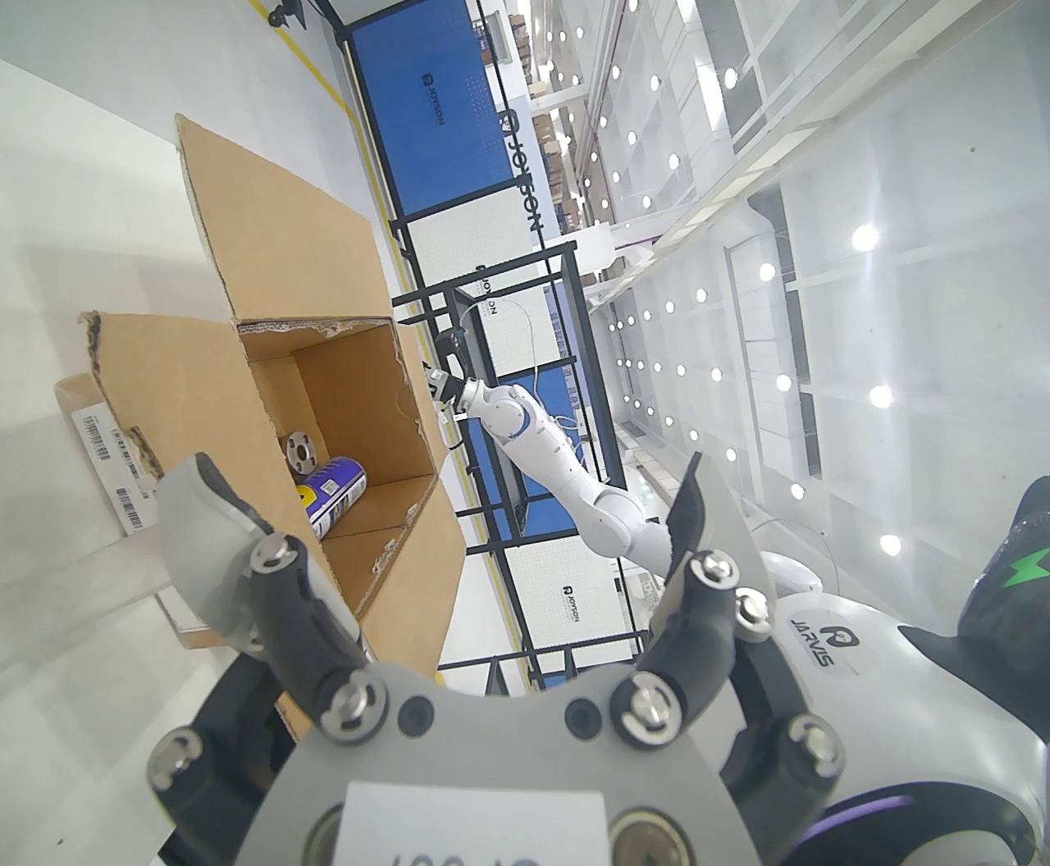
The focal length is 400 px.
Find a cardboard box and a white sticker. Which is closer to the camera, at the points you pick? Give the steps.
Cardboard box: at (312, 296), depth ≈ 32.9 cm
White sticker: at (129, 488), depth ≈ 26.3 cm
Compare the depths: 26.3 < 32.9
Closer to the camera: white sticker
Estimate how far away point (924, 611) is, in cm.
356.6
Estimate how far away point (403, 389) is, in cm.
54.8
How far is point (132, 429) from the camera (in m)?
0.14
